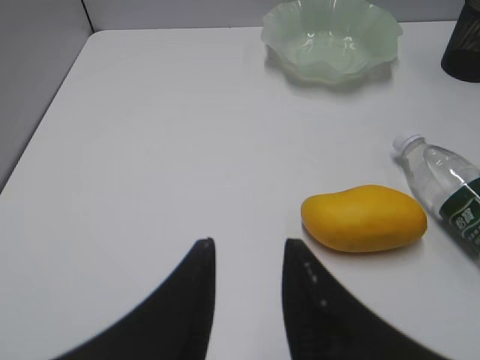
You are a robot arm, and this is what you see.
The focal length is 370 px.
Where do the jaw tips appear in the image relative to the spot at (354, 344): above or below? Above
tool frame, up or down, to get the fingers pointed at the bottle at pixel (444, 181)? Down
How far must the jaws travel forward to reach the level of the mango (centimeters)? 21 cm
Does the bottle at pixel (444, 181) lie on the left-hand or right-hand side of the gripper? Right
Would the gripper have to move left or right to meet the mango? Right
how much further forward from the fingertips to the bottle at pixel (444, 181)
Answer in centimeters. 24 cm
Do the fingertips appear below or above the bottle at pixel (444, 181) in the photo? Below
